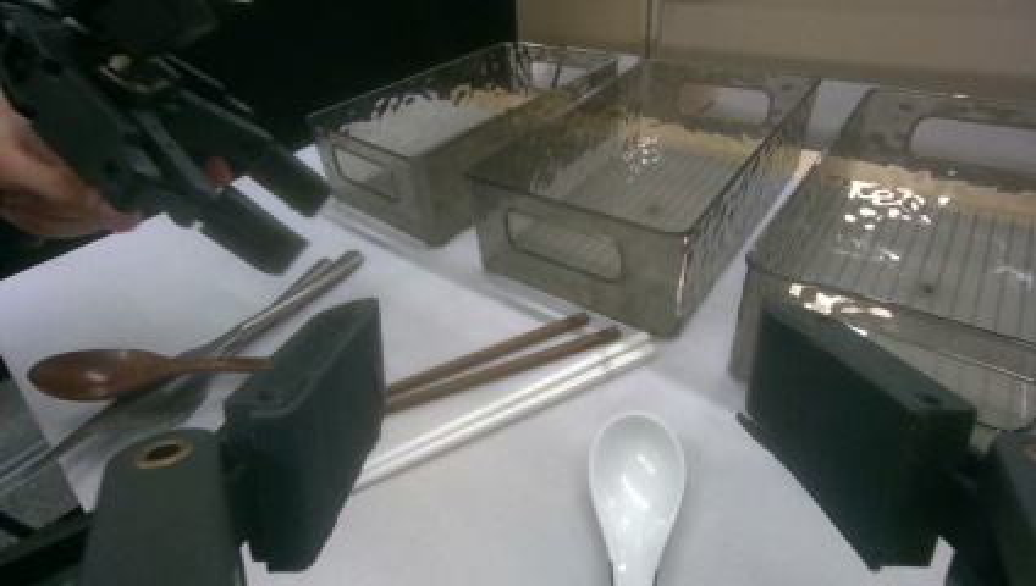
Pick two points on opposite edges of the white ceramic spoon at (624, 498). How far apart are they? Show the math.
Real size ≈ 3.9 cm
Edge pixels: (592, 498), (682, 498)
Size in the image = 682 − 592 = 90 px
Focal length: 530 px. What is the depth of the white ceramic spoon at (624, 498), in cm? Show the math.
Depth = focal length × real size ÷ size in the image = 530 × 3.9 ÷ 90 = 23.0 cm
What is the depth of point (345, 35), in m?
0.76
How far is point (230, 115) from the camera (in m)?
0.27
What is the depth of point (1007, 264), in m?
0.34
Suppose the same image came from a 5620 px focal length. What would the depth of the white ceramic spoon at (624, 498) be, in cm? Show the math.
Depth = focal length × real size ÷ size in the image = 5620 × 3.9 ÷ 90 = 243.5 cm
